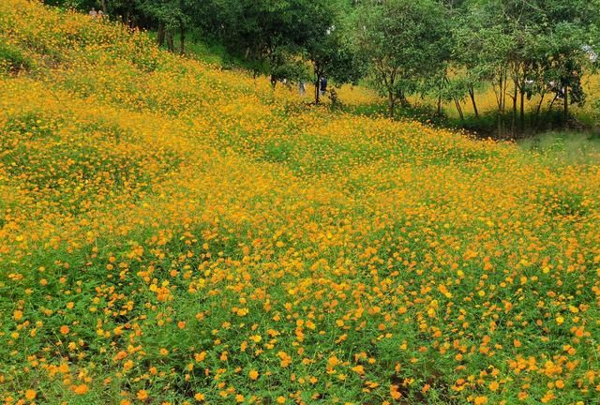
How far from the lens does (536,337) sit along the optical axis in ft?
14.4

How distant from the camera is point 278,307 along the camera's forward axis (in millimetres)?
4805

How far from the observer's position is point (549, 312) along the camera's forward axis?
488 centimetres

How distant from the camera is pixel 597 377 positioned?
144 inches

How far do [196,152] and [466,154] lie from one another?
7123mm

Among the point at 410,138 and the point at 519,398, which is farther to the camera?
the point at 410,138

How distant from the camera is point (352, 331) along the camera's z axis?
4523 millimetres

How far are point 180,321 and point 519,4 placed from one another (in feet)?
53.9

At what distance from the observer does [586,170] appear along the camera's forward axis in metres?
10.3

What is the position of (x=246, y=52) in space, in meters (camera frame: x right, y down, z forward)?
(-2.53, -7.03, 21.55)

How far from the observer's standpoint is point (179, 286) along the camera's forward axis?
18.2 ft

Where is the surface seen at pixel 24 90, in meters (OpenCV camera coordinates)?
(-6.65, -2.71, 11.09)

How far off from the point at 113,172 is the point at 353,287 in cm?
562

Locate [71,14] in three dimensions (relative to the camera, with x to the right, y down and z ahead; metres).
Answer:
(-8.91, -7.34, 17.89)

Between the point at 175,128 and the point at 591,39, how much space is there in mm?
11925

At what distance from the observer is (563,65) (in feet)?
48.5

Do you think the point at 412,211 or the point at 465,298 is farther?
the point at 412,211

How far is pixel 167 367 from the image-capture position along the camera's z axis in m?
4.11

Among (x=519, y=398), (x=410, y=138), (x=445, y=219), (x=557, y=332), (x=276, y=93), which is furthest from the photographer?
(x=276, y=93)

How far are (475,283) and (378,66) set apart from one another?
13703 millimetres

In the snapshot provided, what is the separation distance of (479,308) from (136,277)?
156 inches

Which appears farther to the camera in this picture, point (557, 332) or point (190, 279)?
point (190, 279)

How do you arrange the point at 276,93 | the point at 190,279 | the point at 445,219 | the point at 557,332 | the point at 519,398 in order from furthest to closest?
1. the point at 276,93
2. the point at 445,219
3. the point at 190,279
4. the point at 557,332
5. the point at 519,398
